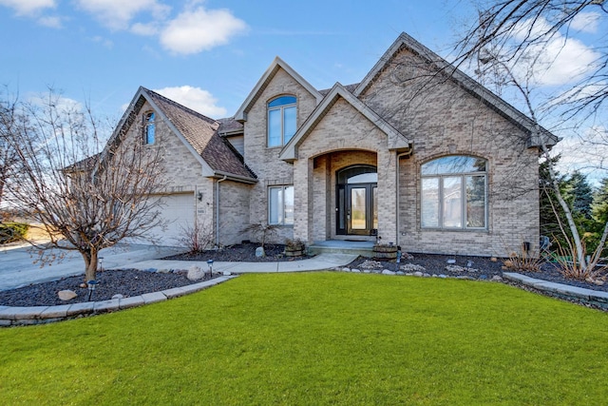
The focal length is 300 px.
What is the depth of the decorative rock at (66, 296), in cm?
562.5
